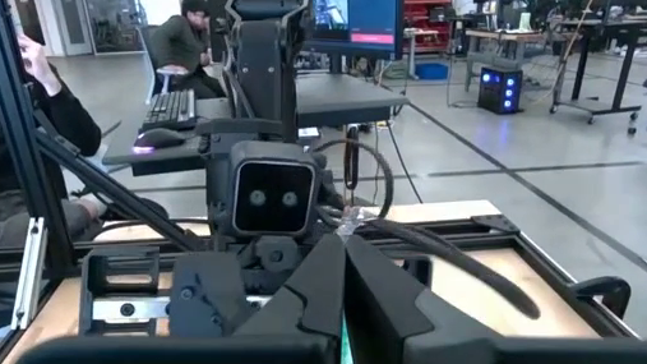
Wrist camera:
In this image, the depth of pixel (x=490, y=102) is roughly 4.892 m.
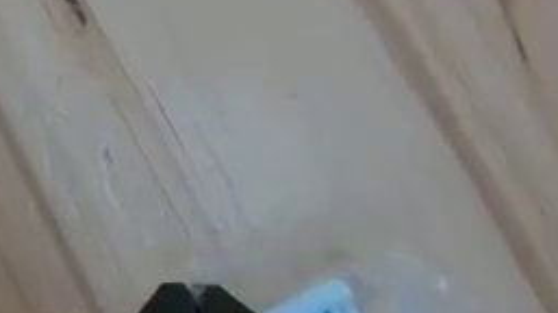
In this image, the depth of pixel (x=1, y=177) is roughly 0.134 m.
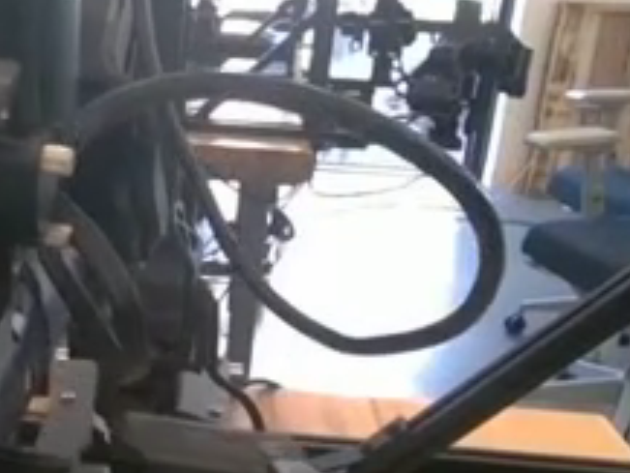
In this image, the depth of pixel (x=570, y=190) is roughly 3.125 m.
